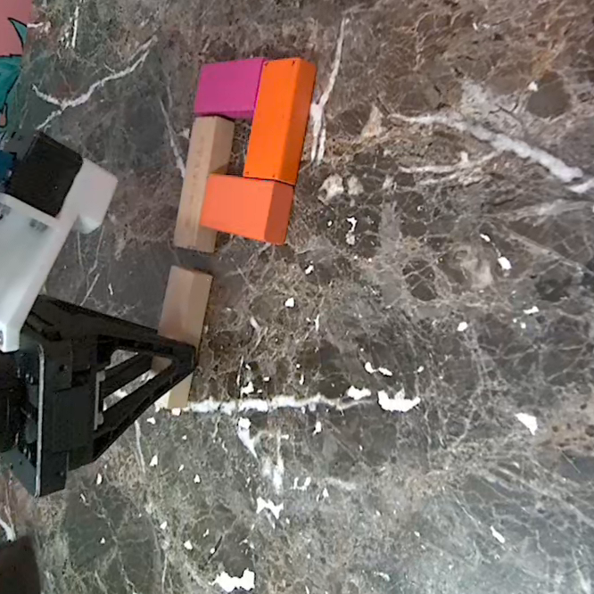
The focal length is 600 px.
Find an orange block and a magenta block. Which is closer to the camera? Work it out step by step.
Orange block: at (286, 82), depth ≈ 31.4 cm
Magenta block: at (226, 93), depth ≈ 35.0 cm
Comparison: 31.4 < 35.0
Answer: orange block
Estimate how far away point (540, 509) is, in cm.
20.9
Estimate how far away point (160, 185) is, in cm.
41.5
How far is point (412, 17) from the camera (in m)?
0.281
